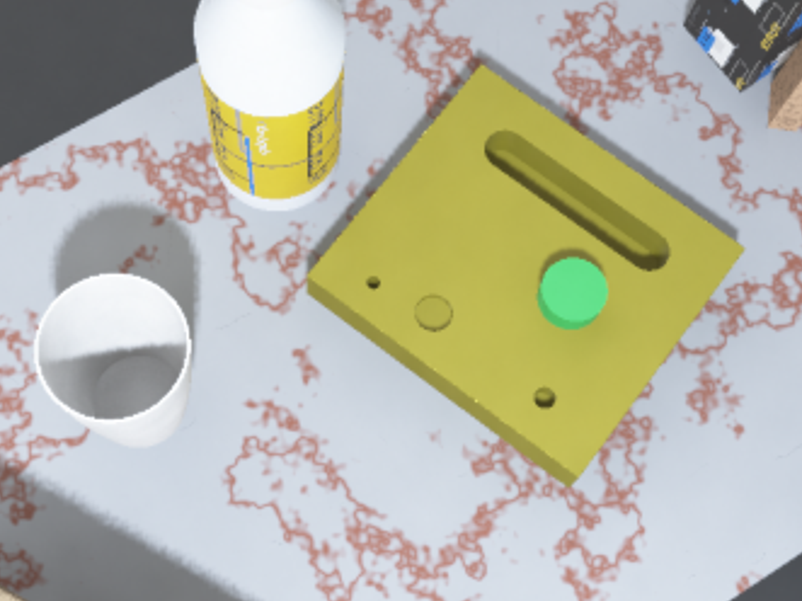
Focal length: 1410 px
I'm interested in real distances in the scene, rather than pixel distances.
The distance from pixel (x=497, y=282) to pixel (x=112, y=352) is 17.8 centimetres.
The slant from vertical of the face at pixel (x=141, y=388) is 90°.
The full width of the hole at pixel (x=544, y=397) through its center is 1.0 centimetres.
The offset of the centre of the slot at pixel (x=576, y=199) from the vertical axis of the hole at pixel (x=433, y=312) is 8.8 centimetres.
